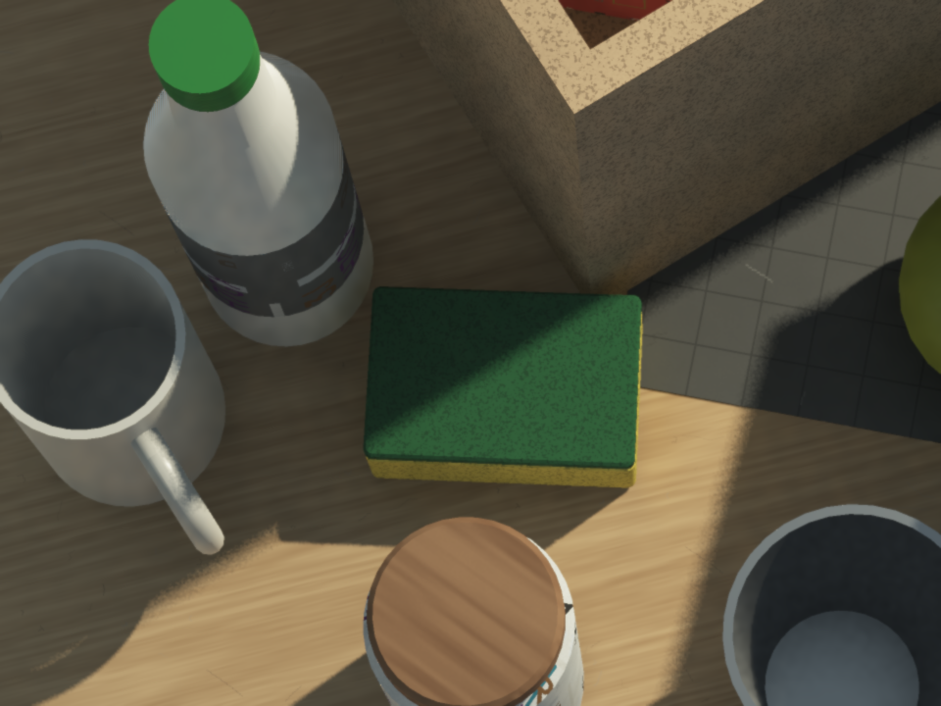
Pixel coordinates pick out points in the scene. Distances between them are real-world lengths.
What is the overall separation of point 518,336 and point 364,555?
9.3 centimetres

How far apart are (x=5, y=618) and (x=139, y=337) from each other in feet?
0.349

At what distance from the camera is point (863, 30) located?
3.647ft

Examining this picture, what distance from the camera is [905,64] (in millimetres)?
1175

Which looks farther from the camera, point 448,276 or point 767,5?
point 448,276

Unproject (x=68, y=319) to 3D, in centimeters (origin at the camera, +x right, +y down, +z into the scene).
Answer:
(-13.5, -1.1, 120.7)

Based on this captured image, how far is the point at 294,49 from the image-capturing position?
1263mm

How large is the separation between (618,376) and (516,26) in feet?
0.628

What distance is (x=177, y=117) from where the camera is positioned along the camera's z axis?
1054mm

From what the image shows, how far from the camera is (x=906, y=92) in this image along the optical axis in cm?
120.8

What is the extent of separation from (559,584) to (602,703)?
0.435 ft

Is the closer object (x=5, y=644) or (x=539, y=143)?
(x=539, y=143)

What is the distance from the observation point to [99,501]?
4.021 feet

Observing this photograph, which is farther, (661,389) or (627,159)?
(661,389)

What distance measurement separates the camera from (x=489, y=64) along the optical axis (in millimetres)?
1126

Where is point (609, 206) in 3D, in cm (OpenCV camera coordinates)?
(4.3, -4.6, 112.7)

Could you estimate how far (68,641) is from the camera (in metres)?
1.216
